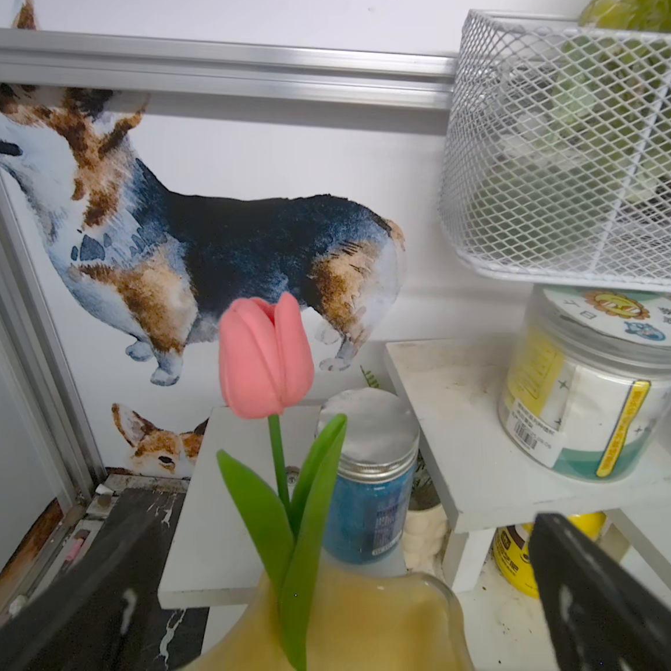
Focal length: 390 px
EE-frame vertical error the pink tulip (cm; count down as positive): -0.6
EE-frame vertical error the yellow vase (cm; count down as positive): 10.8
the pink tulip lateral offset relative to the gripper (cm; positive means right): -3.1
sideways move to the yellow vase (cm; use signs: + is right): 1.5
forward distance from the gripper tips along the gripper's axis to the yellow vase (cm): 3.6
